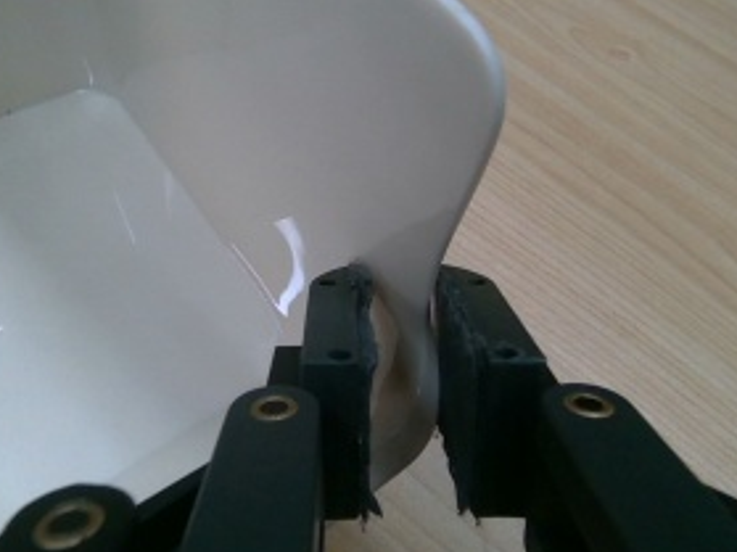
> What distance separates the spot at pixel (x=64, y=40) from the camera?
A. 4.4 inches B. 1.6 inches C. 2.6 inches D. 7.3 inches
D
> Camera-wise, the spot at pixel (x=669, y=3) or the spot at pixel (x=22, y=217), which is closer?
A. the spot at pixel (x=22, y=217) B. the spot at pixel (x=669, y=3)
A
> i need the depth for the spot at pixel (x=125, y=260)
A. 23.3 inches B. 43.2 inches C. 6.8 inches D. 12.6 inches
C
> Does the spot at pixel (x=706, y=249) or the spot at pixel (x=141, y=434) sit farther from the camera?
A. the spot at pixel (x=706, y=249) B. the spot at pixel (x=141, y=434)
A
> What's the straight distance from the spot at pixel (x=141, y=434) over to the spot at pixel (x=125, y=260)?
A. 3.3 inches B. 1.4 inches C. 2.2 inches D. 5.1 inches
C
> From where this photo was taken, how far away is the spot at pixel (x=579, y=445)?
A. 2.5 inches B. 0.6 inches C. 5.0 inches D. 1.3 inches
A
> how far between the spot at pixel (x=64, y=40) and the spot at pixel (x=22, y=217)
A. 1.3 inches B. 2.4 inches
B
